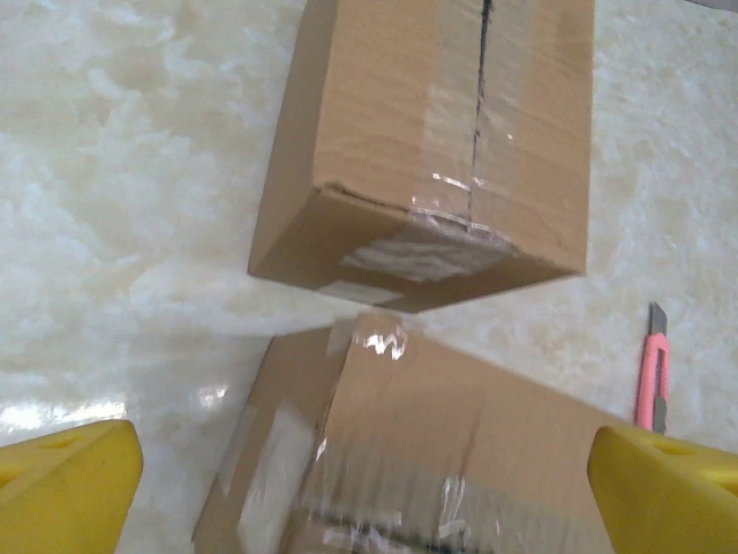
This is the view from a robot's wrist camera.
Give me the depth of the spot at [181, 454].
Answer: Depth: 0.279 metres.
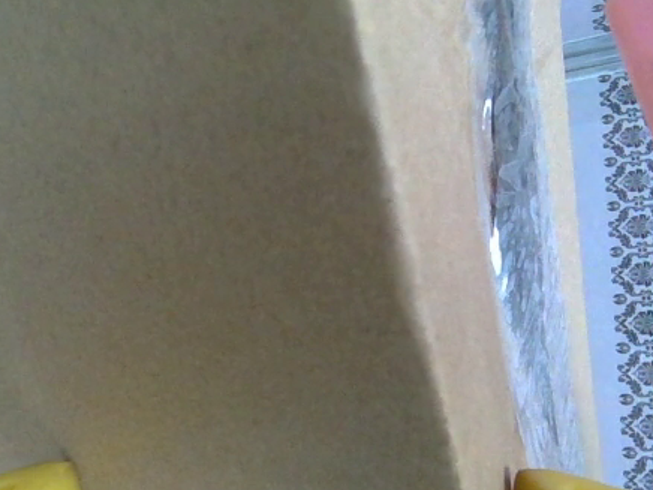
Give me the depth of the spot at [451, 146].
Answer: Depth: 0.063 metres.
